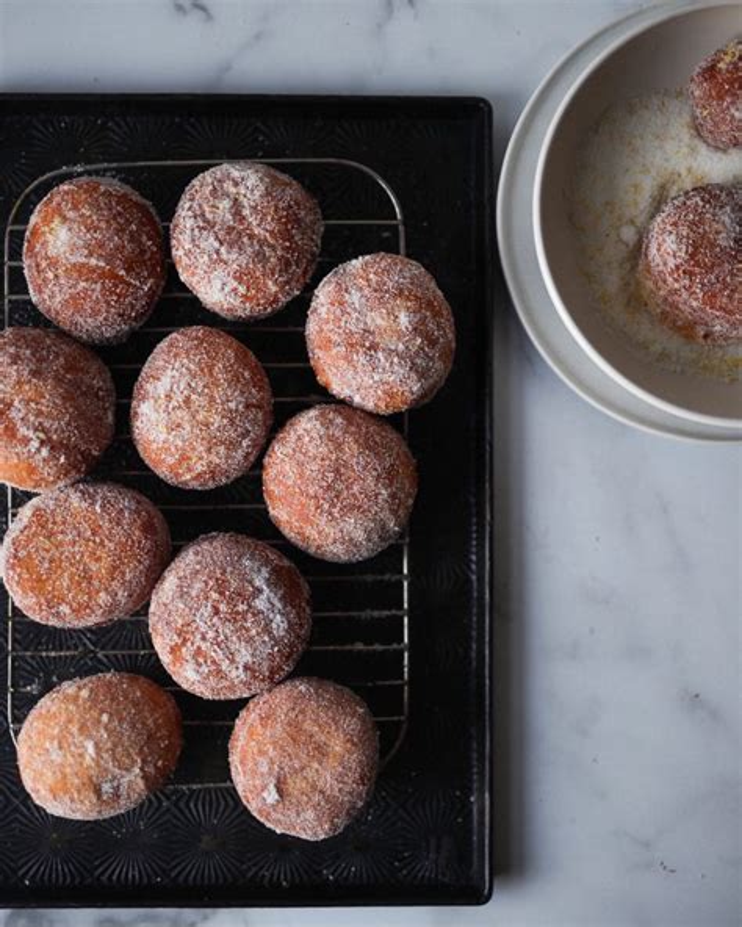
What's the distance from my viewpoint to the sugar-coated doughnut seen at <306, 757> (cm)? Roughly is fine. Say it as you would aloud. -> seventy-six centimetres
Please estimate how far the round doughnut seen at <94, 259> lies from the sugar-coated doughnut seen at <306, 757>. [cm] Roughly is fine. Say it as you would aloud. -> twenty-six centimetres
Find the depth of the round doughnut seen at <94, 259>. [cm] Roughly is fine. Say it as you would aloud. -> seventy-six centimetres
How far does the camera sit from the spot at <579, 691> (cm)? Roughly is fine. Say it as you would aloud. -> eighty-six centimetres
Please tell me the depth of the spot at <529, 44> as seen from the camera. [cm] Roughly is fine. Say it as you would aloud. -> eighty-six centimetres
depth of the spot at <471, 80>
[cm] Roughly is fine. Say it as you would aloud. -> eighty-six centimetres
